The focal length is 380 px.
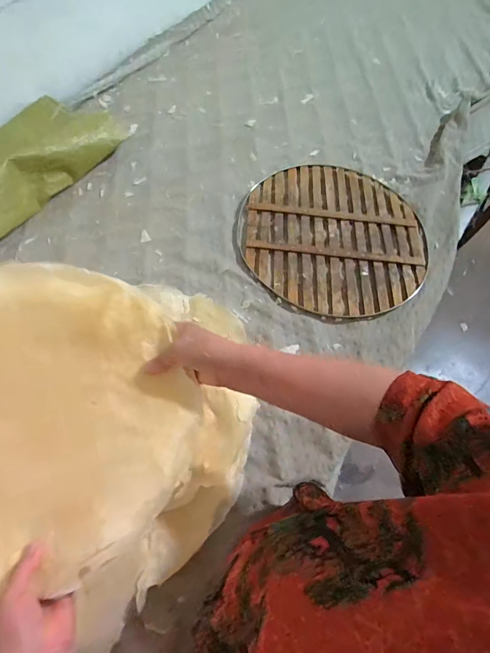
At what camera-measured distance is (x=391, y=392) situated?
392 millimetres

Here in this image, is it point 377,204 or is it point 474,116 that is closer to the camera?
point 377,204

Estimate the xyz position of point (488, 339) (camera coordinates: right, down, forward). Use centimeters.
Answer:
(95.7, 5.0, 150.3)

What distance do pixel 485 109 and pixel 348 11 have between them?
53.3 centimetres

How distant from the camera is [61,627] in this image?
0.376m

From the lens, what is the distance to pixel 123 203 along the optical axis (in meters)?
0.833

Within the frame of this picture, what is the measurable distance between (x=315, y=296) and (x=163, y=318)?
328 mm

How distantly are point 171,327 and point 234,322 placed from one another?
187 millimetres

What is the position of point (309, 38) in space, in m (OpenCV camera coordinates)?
(0.187, -0.826, 1.099)

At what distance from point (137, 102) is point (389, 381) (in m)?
0.890

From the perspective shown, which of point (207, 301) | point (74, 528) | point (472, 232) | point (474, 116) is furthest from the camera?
point (472, 232)

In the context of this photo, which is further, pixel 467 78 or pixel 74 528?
pixel 467 78

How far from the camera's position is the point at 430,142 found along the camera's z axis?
0.936 meters

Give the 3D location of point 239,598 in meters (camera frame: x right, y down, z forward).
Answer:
(-0.005, 0.216, 0.304)

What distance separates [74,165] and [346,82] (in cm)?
75.0

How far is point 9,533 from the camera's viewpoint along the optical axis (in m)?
0.422

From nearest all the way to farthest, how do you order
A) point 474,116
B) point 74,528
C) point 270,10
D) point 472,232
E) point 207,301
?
1. point 74,528
2. point 207,301
3. point 474,116
4. point 270,10
5. point 472,232

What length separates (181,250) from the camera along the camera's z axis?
0.775 meters

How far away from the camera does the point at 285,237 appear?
2.587 feet

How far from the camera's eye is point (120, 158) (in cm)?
88.3

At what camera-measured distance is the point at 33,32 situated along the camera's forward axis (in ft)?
2.696

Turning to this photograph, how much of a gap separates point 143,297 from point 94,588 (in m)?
0.396

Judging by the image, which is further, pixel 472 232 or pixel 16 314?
pixel 472 232
